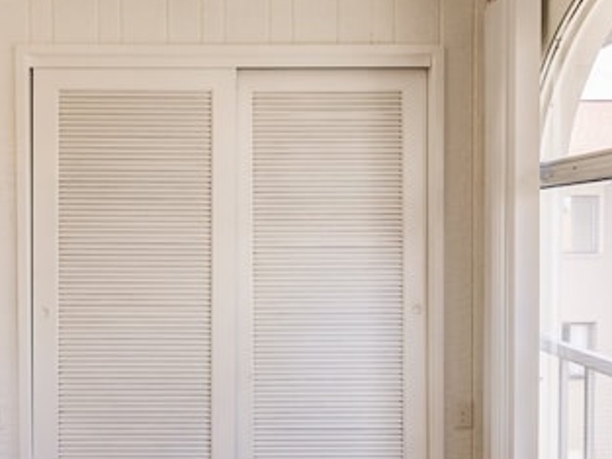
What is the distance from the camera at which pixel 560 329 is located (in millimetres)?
2532

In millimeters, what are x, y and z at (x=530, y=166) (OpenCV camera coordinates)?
(819, -230, 2463)

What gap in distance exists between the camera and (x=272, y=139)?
9.44ft

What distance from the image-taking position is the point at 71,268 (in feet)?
8.94

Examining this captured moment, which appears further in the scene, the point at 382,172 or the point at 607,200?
the point at 382,172

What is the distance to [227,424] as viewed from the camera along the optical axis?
2794mm

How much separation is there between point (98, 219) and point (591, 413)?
2141 millimetres

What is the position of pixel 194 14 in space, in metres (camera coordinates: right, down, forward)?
(-0.51, -0.96, 2.79)

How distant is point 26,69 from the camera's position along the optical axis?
2674mm

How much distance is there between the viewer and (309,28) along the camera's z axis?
2862mm

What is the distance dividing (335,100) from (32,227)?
149 cm

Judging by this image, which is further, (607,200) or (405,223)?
(405,223)

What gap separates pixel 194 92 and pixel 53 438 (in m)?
1.70

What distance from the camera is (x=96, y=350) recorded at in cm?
274

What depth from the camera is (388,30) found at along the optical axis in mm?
2910

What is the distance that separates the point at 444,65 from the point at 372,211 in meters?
0.73

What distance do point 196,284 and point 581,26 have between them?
181 centimetres

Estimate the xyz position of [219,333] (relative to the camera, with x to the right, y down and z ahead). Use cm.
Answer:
(-40, 47, 279)

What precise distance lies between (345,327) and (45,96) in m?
1.72

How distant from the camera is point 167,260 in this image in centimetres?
278
